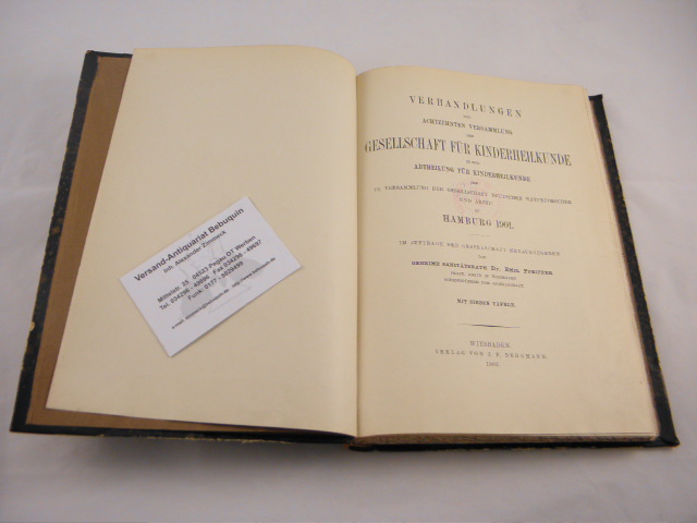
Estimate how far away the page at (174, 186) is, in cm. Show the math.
Edges: (201, 49), (201, 422)
True size: about 21.8 cm
Size in pixels = 422 - 49 = 373 px
Focal length: about 680 px
Depth = focal length * true size / size in pixels = 680 * 21.8 / 373 = 39.7 cm
